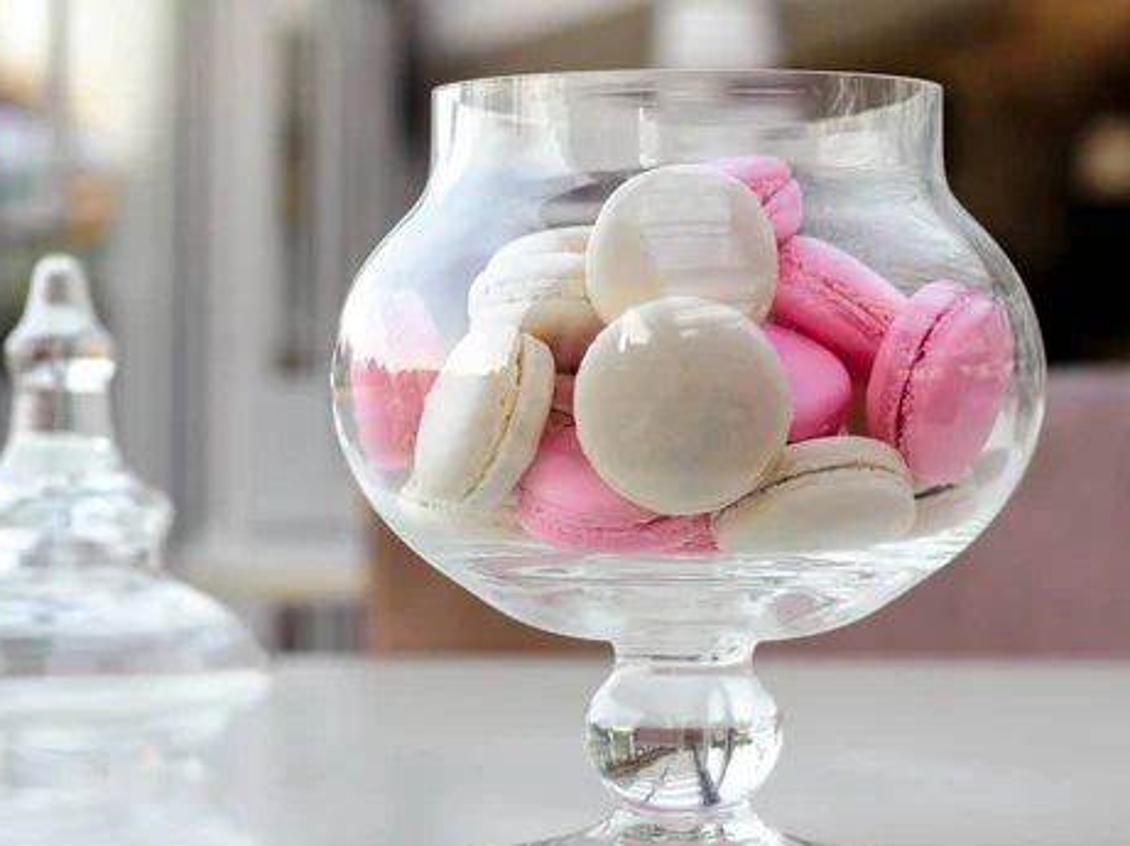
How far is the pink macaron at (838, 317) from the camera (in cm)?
75.5
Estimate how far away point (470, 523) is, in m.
0.773
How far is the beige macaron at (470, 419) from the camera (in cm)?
75.4
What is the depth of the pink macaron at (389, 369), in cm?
78.8
